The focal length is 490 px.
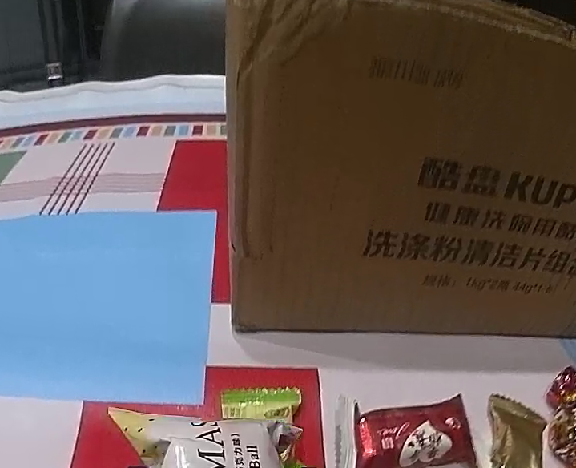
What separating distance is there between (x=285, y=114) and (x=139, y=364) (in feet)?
0.391

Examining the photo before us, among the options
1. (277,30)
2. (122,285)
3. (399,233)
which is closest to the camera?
(277,30)

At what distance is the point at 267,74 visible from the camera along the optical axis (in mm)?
151

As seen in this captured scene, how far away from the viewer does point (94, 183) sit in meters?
0.337

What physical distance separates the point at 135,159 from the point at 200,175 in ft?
0.202

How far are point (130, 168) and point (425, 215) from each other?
0.245m

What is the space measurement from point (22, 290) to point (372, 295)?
177 millimetres

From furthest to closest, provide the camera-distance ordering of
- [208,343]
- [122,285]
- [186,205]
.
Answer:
[186,205]
[122,285]
[208,343]

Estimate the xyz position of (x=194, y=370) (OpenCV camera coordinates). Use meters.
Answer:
(-0.039, 0.057, 0.197)

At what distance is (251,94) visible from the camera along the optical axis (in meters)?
0.156

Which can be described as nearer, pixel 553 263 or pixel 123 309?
pixel 553 263

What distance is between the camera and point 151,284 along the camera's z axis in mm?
242

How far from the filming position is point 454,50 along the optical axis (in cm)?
14.9

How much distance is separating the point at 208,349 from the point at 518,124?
15.7cm

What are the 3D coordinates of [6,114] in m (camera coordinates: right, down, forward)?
(-0.308, -0.153, 0.488)

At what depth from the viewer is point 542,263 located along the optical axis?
20.5 centimetres

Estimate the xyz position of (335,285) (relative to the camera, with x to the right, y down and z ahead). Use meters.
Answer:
(0.020, 0.021, 0.206)

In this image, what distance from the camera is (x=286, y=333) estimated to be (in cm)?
22.0

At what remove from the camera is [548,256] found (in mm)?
202

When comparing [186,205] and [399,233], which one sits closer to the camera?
[399,233]

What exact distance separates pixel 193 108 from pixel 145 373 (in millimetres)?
344

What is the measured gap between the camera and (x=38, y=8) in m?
1.227
